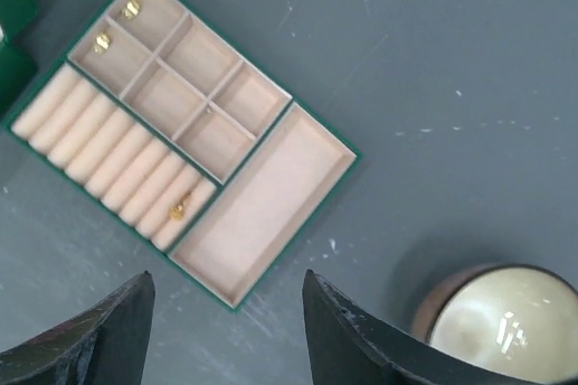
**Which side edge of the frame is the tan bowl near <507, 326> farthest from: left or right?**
left

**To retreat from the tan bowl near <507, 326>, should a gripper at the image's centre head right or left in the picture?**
left

